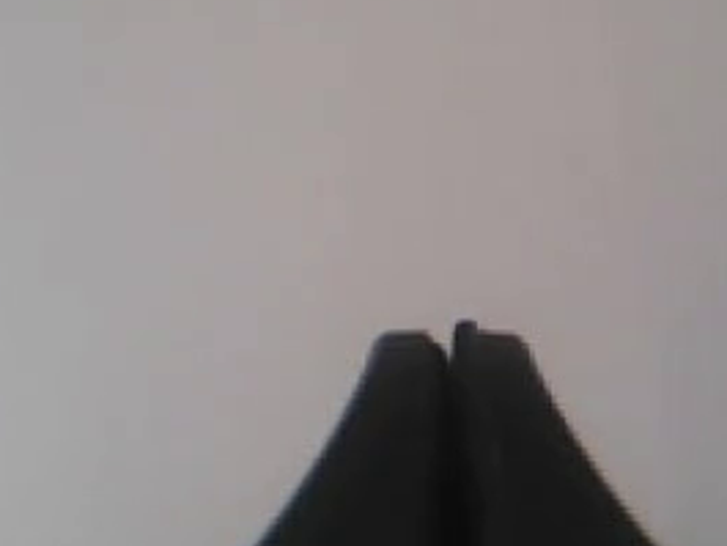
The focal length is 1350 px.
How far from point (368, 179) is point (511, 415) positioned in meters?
0.230

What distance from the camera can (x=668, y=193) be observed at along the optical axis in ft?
1.067

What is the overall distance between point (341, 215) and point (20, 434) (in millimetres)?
87

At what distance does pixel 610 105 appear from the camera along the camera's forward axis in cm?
34.8

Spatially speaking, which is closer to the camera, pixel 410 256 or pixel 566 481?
pixel 566 481

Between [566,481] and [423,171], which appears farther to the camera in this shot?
[423,171]

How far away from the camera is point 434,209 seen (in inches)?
12.71

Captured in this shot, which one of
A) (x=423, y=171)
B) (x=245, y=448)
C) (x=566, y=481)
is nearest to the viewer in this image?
(x=566, y=481)

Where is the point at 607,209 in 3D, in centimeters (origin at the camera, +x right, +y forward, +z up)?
(5.8, 32.2, 1.5)

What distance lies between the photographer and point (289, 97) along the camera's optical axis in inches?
13.87

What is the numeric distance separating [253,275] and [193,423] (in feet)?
0.136

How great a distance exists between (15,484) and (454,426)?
7.52 inches

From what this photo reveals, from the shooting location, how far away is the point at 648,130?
34.1 centimetres

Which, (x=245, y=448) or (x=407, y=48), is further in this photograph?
(x=407, y=48)

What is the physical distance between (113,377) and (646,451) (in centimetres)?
11.0

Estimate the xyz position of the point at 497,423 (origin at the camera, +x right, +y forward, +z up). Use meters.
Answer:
(0.010, 0.100, -0.011)

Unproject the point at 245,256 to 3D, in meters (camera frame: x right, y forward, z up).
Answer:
(-0.027, 0.314, 0.004)

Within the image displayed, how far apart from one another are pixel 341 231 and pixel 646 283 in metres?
0.071

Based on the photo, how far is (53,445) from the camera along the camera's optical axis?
280 millimetres

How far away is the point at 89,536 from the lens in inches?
10.46

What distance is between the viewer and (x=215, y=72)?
0.360 meters

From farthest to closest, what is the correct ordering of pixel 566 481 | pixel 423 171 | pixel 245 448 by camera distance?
pixel 423 171 > pixel 245 448 > pixel 566 481

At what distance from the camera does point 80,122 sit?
347mm
